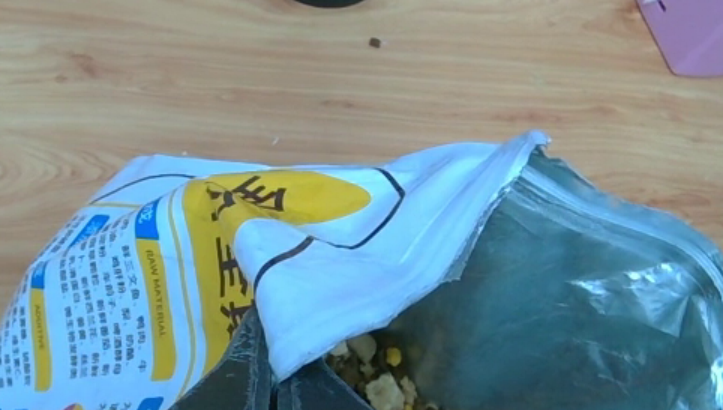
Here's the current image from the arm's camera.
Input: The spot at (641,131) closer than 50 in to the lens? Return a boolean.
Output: true
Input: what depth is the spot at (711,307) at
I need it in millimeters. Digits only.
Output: 204
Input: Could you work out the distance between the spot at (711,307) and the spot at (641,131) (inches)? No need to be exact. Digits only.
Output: 15
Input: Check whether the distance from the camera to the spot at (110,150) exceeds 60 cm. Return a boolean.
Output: false
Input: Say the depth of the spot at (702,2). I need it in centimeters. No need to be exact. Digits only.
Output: 55
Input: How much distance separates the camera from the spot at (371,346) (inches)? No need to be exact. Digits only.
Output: 12
